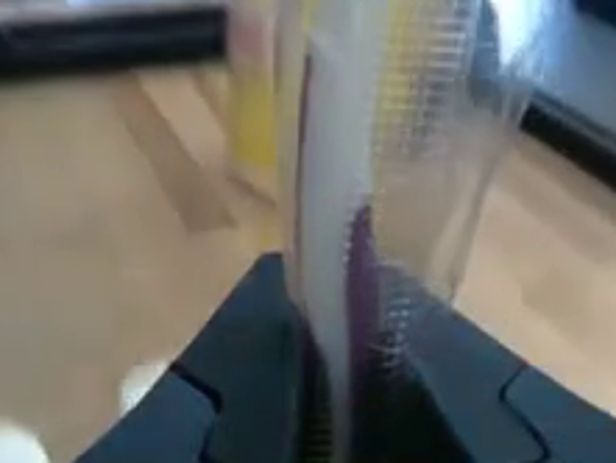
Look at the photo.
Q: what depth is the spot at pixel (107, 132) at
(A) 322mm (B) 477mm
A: (B) 477mm
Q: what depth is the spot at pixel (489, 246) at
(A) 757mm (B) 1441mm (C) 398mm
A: (C) 398mm
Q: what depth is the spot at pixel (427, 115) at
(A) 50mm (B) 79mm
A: (B) 79mm
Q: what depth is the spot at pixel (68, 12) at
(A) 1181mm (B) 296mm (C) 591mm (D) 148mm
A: (C) 591mm
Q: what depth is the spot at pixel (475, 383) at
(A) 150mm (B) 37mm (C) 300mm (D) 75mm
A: (D) 75mm
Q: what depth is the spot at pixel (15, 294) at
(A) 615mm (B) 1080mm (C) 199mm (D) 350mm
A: (D) 350mm
